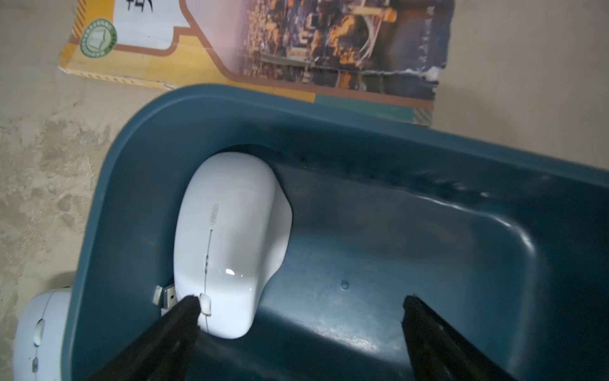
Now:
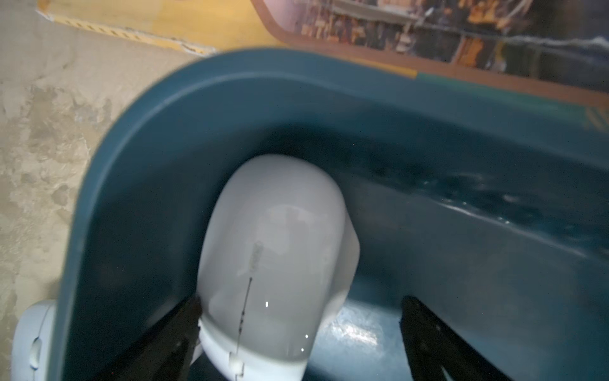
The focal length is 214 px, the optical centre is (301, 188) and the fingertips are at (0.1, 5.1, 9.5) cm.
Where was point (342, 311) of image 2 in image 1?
[285, 260]
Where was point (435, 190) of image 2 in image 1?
[339, 169]
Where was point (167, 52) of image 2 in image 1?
[153, 90]
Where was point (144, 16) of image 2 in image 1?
[137, 68]
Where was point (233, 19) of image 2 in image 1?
[199, 67]
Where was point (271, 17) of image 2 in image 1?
[223, 65]
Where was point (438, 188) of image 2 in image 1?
[341, 168]
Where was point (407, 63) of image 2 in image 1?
[309, 88]
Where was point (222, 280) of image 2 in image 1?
[192, 235]
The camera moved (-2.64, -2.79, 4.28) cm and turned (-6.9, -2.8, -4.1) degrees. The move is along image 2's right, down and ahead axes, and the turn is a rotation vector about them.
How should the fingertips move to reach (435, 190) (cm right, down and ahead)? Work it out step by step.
Same point in image 1: (339, 169)
Lens distortion: small
Without the rotation = (339, 169) rotated by (6.9, 2.8, 4.1) degrees = (353, 146)
Parallax in x = 353 - 435 = -82 px
Pixels from centre = 353 - 301 = 52 px
Depth = (focal length * move right - pixels from centre * move ahead) / parallax = (214 * (-2.64) - 52 * 4.28) / (-82) = (-564.96 - 222.56) / (-82) = -787.52 / (-82) = 9.6 cm
Right of the camera = (x - centre x) * depth / focal length = (435 - 301) * 9.6 / 214 = 6.0 cm
Down from the camera = (y - centre y) * depth / focal length = (190 - 188) * 9.6 / 214 = 0.1 cm
From the fingertips = (right, down, depth) - fingertips = (6.0, 0.1, 9.6) - (0.1, 5.1, 9.5) = (5.9, -5.0, 0.1) cm
If I closed now, would that point be between the fingertips? no
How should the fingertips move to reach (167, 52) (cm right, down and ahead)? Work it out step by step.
Same point in image 1: (153, 90)
Lens distortion: small
Without the rotation = (153, 90) rotated by (6.9, 2.8, 4.1) degrees = (167, 50)
Parallax in y = 50 - 52 = -2 px, too small to triangulate
Depth by eye: about 11.7 cm
Right of the camera: about -7.3 cm
Down from the camera: about -6.9 cm
From the fingertips = (right, down, depth) - fingertips = (-7.3, -6.9, 11.7) - (0.1, 5.1, 9.5) = (-7.4, -12.0, 2.2) cm
If I closed now, would that point be between the fingertips? no
